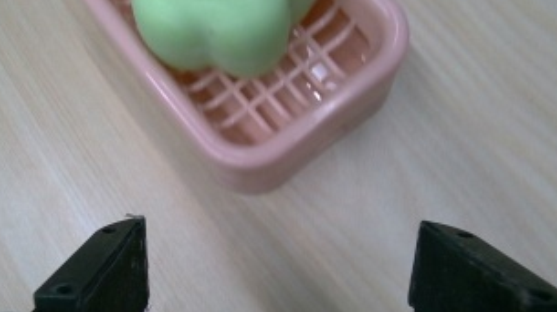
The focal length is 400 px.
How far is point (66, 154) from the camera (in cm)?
17.0
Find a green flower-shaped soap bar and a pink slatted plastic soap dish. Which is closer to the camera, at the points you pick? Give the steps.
Green flower-shaped soap bar: pixel (223, 31), depth ≈ 12.1 cm
Pink slatted plastic soap dish: pixel (262, 123), depth ≈ 15.1 cm
Compare the depths: 12.1 < 15.1
Closer: green flower-shaped soap bar
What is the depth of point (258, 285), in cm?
15.5
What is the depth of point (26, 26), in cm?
18.1
